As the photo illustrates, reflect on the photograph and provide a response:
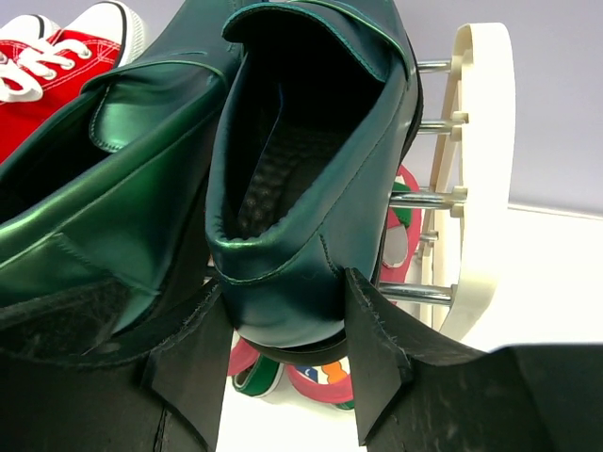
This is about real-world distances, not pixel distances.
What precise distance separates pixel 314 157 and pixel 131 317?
111 millimetres

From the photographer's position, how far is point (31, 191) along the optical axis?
177mm

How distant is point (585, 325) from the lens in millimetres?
471

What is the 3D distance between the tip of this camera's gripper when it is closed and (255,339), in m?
0.028

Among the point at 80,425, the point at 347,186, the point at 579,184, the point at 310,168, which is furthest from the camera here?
the point at 579,184

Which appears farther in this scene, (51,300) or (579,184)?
(579,184)

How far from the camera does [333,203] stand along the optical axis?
12.2 cm

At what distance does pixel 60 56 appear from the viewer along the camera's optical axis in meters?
0.276

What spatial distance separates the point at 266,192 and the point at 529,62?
34.2 cm

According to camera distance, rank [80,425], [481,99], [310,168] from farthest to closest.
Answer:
1. [310,168]
2. [481,99]
3. [80,425]

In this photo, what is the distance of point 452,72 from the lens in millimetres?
260

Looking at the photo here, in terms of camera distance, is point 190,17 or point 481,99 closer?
point 481,99

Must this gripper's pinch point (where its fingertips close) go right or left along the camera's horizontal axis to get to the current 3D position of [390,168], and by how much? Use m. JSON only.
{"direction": "right", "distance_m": 0.044}

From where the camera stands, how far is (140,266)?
6.22 inches

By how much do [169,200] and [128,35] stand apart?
0.216 m

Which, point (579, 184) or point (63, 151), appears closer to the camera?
point (63, 151)

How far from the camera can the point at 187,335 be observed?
0.084m

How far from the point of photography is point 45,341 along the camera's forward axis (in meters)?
0.124

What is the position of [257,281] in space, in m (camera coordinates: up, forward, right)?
(-0.015, 0.110, -0.013)

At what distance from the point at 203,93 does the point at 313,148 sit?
6.1 cm

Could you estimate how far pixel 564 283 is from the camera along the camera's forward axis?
1.640 feet

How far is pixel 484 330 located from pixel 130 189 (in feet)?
1.605

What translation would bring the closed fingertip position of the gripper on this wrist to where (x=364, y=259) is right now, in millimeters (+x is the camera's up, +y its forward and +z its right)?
(7, 3, 30)

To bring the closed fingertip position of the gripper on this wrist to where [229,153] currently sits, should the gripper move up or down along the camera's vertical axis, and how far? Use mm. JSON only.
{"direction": "up", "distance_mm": 50}

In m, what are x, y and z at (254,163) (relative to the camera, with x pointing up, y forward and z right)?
(0.032, 0.183, -0.024)

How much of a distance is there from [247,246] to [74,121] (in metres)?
0.162

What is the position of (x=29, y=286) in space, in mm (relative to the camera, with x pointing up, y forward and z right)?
(-21, 133, -99)
